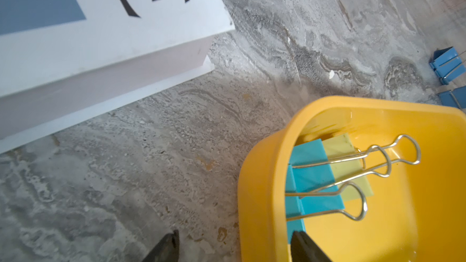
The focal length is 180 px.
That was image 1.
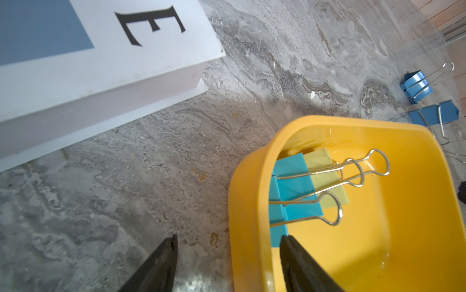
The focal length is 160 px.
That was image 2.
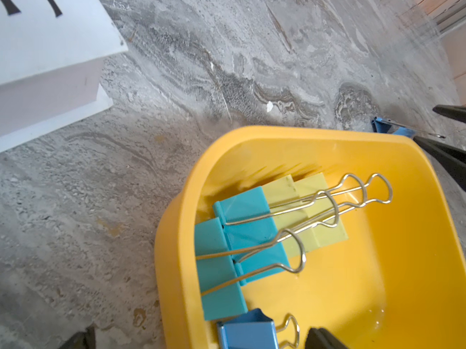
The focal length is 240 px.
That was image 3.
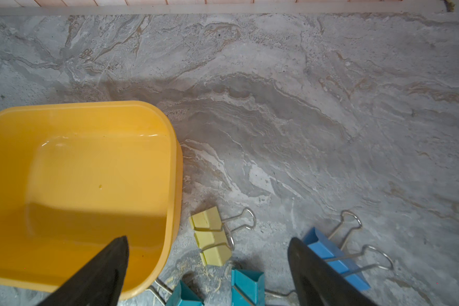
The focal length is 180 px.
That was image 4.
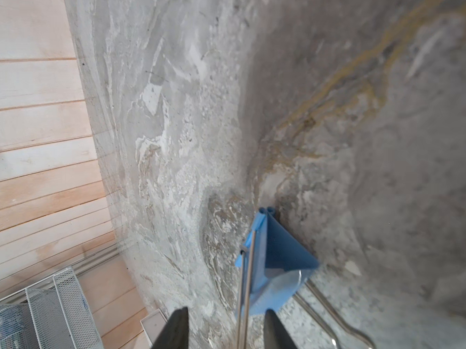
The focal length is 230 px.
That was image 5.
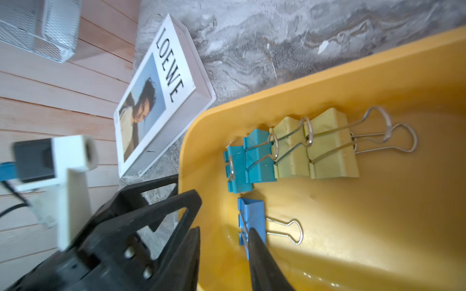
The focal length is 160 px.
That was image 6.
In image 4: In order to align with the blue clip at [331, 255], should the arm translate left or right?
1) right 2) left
1
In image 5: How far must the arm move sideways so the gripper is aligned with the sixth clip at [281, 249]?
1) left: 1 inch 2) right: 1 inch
2
